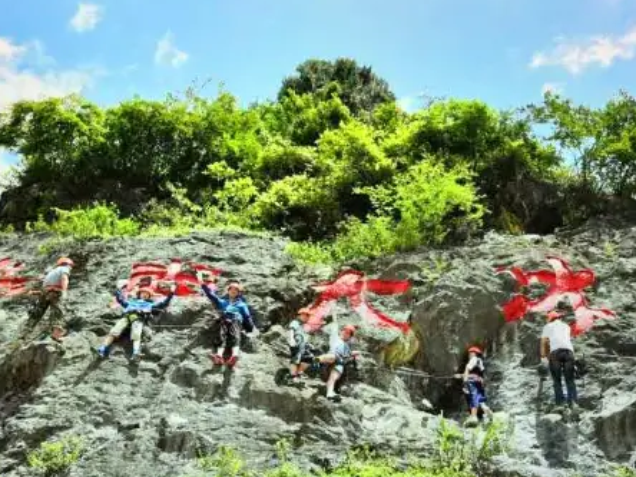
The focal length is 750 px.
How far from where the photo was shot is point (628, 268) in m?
14.3

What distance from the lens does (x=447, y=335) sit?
529 inches

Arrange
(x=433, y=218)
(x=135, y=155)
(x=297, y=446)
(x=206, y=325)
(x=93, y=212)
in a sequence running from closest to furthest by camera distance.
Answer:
(x=297, y=446), (x=206, y=325), (x=433, y=218), (x=93, y=212), (x=135, y=155)

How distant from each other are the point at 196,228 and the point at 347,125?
6.81 metres

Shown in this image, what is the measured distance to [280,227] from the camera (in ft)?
69.8

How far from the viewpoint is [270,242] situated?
17217 millimetres

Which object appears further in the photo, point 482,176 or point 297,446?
point 482,176

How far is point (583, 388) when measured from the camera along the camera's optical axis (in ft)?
38.7

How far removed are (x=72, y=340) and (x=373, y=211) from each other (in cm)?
997

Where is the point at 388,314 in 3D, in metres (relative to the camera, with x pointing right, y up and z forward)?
(1.38, -1.45, 14.34)

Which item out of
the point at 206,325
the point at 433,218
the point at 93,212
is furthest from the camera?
the point at 93,212

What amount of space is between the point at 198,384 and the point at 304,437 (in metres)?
2.02

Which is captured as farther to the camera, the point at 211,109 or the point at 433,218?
the point at 211,109

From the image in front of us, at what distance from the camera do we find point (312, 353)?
1328 centimetres

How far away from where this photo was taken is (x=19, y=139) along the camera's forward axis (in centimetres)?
2565

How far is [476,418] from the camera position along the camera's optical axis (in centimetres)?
1160

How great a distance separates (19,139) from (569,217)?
17.4 metres

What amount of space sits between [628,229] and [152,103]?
15.8m

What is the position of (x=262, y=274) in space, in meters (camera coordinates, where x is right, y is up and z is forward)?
(-1.05, -0.71, 15.43)

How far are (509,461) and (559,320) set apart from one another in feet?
10.8

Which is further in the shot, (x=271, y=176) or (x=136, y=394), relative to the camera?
(x=271, y=176)

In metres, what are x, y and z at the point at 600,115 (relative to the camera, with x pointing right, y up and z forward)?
(8.36, 3.66, 21.17)

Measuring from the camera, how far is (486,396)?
12.4 m
